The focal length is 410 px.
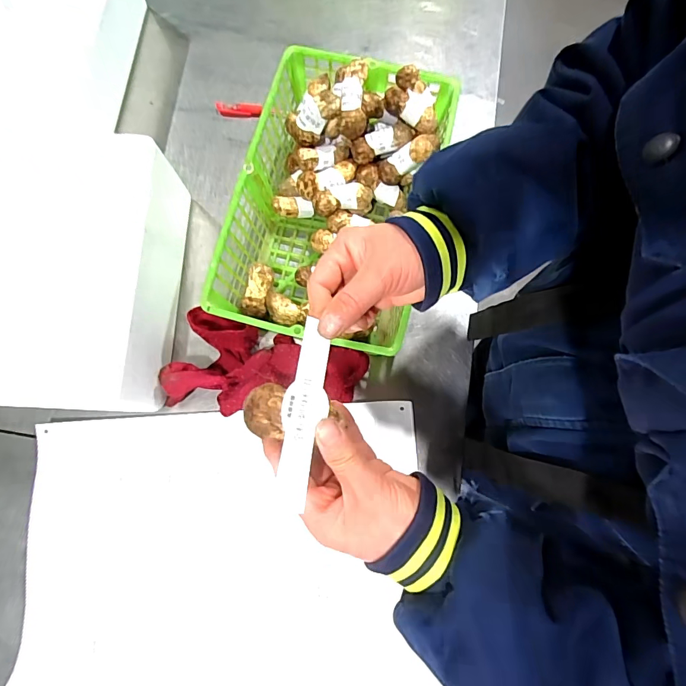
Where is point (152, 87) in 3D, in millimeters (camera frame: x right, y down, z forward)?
(-274, -367, 590)

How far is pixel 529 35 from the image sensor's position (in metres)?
1.488

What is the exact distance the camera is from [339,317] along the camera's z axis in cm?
27.9

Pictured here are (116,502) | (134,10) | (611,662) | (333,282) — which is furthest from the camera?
(134,10)

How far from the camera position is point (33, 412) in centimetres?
50.5

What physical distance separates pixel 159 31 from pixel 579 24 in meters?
1.627

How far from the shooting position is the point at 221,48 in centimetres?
59.8

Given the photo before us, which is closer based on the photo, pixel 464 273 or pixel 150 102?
pixel 464 273

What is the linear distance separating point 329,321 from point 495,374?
0.263 metres

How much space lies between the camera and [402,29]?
60.9cm

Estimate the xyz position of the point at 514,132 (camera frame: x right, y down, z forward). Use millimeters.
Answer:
(115, -141, 275)

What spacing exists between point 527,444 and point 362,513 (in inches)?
7.11

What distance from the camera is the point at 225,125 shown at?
0.583 meters

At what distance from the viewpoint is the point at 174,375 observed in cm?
46.4

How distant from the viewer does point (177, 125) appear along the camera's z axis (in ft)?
1.900

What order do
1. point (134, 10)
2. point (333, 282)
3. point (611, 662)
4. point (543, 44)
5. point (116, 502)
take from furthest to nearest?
1. point (543, 44)
2. point (134, 10)
3. point (116, 502)
4. point (333, 282)
5. point (611, 662)

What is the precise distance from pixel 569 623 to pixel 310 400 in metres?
0.188

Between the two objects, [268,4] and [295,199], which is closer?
[295,199]

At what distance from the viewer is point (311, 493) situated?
0.903ft

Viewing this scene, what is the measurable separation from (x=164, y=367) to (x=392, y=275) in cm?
32.7

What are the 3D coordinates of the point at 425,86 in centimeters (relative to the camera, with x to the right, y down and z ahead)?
(9.6, -30.0, 47.9)

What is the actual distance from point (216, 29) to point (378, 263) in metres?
0.565

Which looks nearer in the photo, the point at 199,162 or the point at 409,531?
the point at 409,531
